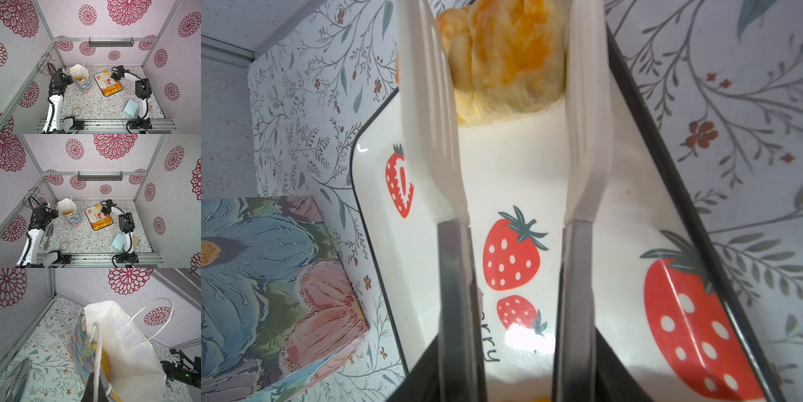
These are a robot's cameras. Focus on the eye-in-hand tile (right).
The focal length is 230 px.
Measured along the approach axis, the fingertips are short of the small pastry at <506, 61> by 2.5 inches.
